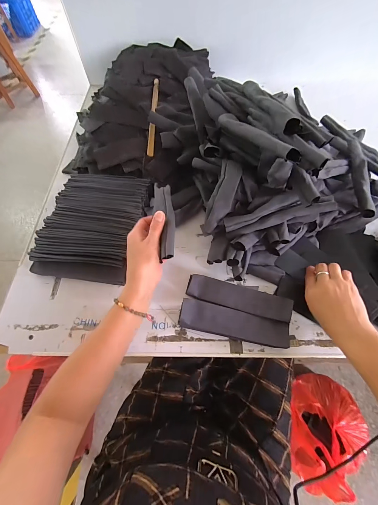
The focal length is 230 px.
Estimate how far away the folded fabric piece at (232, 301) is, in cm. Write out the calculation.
Edge pixels: (187, 283), (292, 312)
True size ≈ 20.0 cm
Apparent size = √((292 - 187)² + (312 - 283)²) = 109 px
Distance = focal length × true size / apparent size = 230 × 20.0 / 109 = 42.2 cm
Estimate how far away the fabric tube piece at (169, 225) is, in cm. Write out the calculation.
Edge pixels: (157, 184), (168, 259)
True size ≈ 13.4 cm
Apparent size = √((168 - 157)² + (259 - 184)²) = 76 px
Distance = focal length × true size / apparent size = 230 × 13.4 / 76 = 40.6 cm
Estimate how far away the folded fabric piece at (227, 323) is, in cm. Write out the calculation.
Edge pixels: (180, 310), (290, 338)
True size ≈ 19.9 cm
Apparent size = √((290 - 180)² + (338 - 310)²) = 114 px
Distance = focal length × true size / apparent size = 230 × 19.9 / 114 = 40.1 cm
